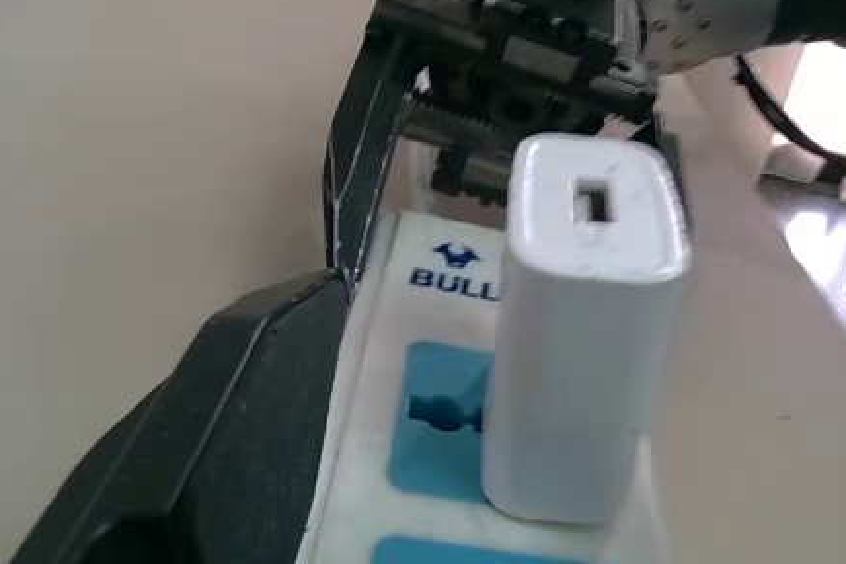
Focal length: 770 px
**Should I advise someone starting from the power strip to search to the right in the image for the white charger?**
Yes

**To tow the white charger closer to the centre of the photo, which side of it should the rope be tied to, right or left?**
Left

